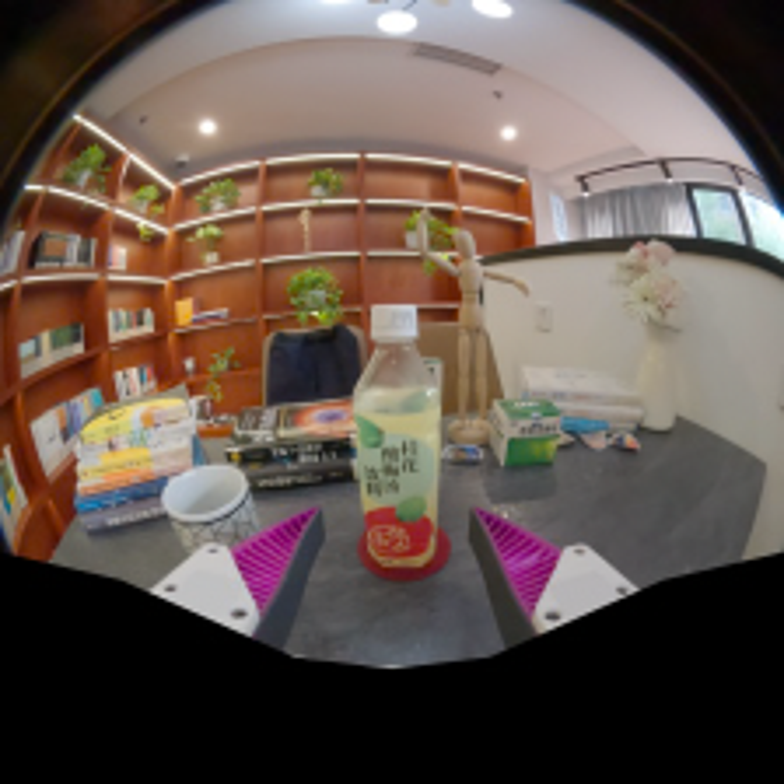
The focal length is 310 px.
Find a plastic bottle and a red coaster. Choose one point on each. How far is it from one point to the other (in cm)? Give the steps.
Plastic bottle: pixel (397, 397), depth ~ 18.1 cm
Red coaster: pixel (442, 544), depth ~ 26.0 cm
Gap in the image plane ~ 14.7 cm
Depth gap = 26.0 - 18.1 = 7.9 cm
Straight-line distance = sqrt(gap in the image plane**2 + depth gap**2) = sqrt(14.7**2 + 7.9**2) = 16.7 cm
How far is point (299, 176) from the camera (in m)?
1.937
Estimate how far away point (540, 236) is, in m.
2.357
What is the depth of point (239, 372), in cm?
218.1
